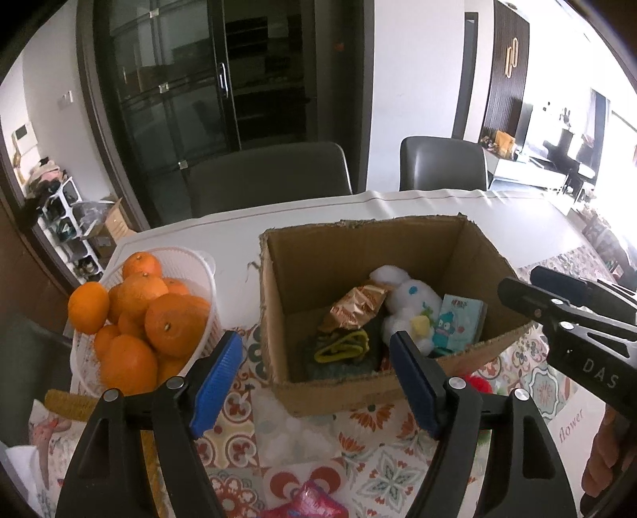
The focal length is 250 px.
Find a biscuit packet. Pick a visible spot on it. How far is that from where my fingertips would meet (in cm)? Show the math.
Where the fingertips would meet: pixel (315, 334), depth ≈ 13.1 cm
Biscuit packet: pixel (354, 307), depth ≈ 23.9 cm
Forward = object depth − fingertip depth = 23.9 − 13.1 = 10.8 cm
Right of the fingertips ≈ 3.8 cm
Down from the fingertips ≈ 0.1 cm
Straight-line distance = √(forward² + right² + down²) = √(10.8² + 3.8² + 0.1²) = 11.4 cm
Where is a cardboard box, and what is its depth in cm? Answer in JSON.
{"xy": [469, 243], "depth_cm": 24.6}
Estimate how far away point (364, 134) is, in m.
1.209
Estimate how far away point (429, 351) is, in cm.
24.2
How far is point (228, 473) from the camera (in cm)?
19.6
